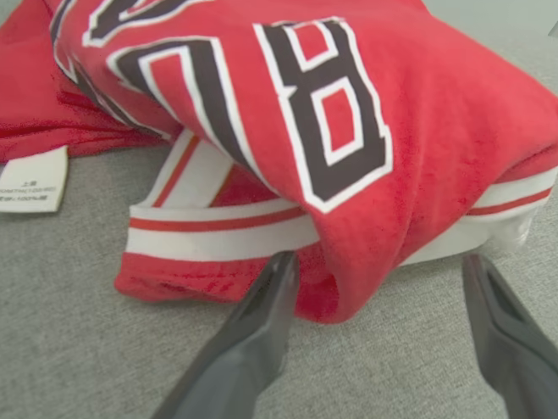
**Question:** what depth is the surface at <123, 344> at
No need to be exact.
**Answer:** Its depth is about 6 inches.

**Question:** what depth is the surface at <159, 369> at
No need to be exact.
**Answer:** Its depth is about 6 inches.

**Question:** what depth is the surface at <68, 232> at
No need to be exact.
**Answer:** Its depth is about 7 inches.

